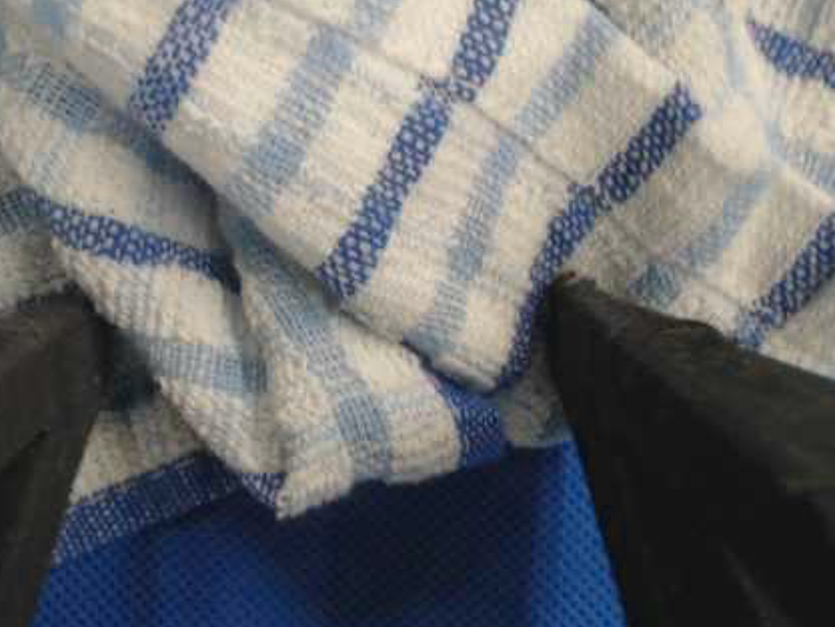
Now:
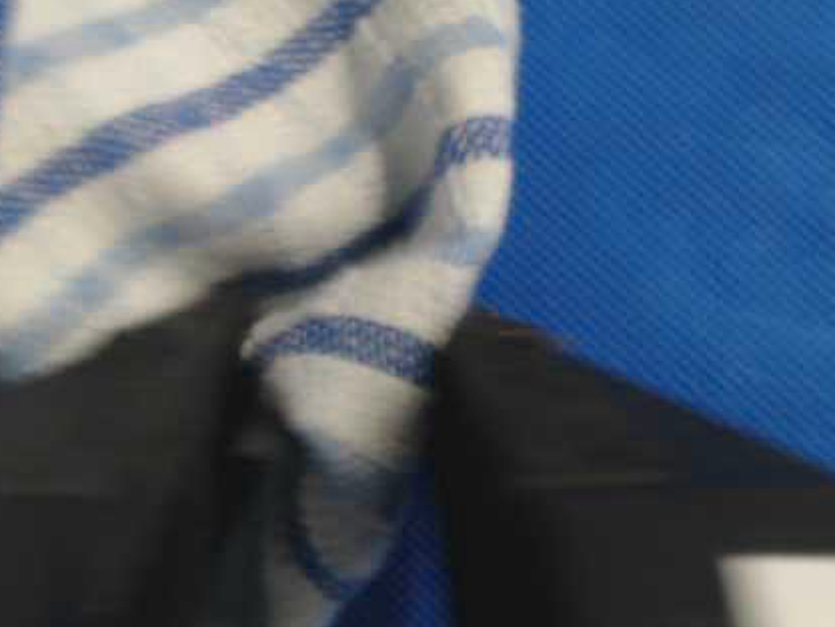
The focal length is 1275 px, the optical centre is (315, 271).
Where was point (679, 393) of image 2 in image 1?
on the gripper
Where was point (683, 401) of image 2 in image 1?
on the gripper
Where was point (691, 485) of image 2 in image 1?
on the gripper
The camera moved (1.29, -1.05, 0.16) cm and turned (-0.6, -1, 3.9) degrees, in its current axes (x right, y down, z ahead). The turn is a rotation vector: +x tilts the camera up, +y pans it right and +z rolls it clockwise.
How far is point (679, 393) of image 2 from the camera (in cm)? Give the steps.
In image 1: it moves with the camera, so can't triangulate
Estimated depth ≈ 11.6 cm
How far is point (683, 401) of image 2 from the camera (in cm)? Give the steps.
In image 1: it moves with the camera, so can't triangulate
Estimated depth ≈ 11.4 cm
